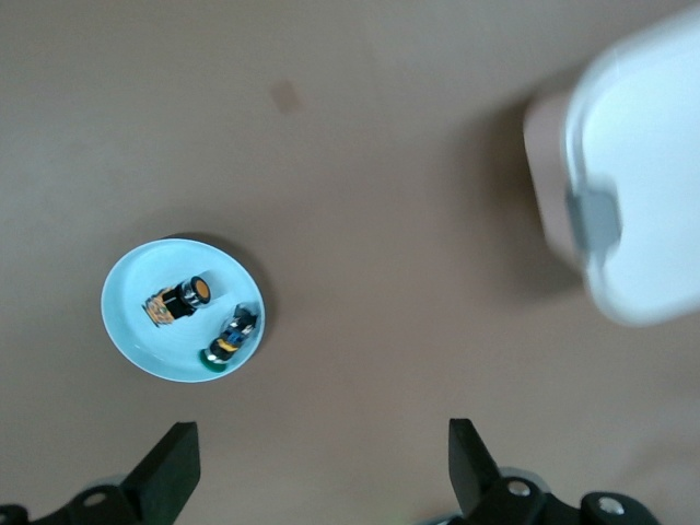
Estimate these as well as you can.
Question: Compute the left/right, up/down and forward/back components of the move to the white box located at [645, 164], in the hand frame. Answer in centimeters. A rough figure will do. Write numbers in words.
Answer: twenty-five centimetres to the right; thirteen centimetres up; nineteen centimetres forward

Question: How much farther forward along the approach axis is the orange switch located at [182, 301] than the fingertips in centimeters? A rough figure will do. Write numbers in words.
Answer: thirty-one centimetres

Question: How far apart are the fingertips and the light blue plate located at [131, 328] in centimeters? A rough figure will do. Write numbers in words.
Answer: forty-four centimetres

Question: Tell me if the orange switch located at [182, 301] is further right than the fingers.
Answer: nope

